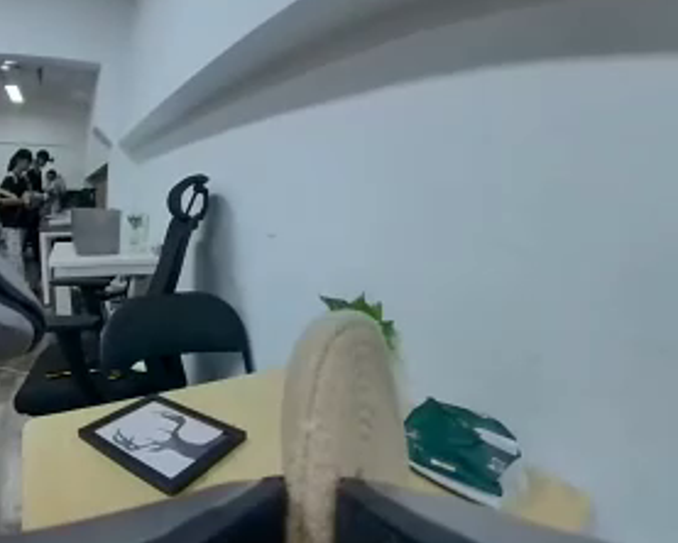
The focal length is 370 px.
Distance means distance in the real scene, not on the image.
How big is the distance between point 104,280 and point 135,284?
28.8 cm

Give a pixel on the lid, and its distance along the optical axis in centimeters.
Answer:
[329, 461], 11.0 centimeters

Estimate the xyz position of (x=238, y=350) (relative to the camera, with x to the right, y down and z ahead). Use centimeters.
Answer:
(-32.5, 25.8, 115.6)

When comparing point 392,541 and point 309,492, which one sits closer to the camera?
point 392,541

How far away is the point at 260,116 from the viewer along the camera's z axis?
3.663 feet

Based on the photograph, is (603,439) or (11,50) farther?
(11,50)

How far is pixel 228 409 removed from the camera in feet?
1.95

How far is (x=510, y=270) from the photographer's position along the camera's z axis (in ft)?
1.75

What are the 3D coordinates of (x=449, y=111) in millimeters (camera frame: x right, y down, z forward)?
(191, -277, 610)

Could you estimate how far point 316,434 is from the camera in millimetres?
114

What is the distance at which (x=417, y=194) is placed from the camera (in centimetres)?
66.4

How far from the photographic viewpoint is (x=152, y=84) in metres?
1.67

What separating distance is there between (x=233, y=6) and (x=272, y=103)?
30.5 cm

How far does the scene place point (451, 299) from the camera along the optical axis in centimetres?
60.9

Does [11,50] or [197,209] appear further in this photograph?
[11,50]

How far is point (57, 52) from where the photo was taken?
2379mm

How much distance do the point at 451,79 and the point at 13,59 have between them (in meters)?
3.63

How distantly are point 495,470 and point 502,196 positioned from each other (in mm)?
389
